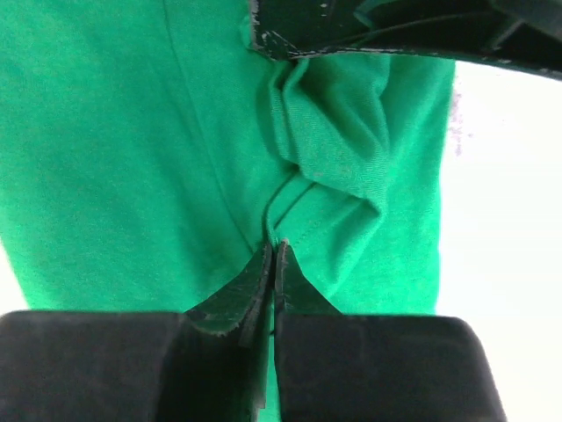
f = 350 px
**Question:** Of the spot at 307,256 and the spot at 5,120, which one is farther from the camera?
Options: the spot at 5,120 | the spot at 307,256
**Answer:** the spot at 307,256

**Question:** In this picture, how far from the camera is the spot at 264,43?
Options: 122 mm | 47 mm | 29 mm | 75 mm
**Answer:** 122 mm

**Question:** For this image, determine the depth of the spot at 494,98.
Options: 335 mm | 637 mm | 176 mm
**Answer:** 176 mm

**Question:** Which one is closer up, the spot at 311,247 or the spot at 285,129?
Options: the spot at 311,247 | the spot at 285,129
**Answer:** the spot at 285,129

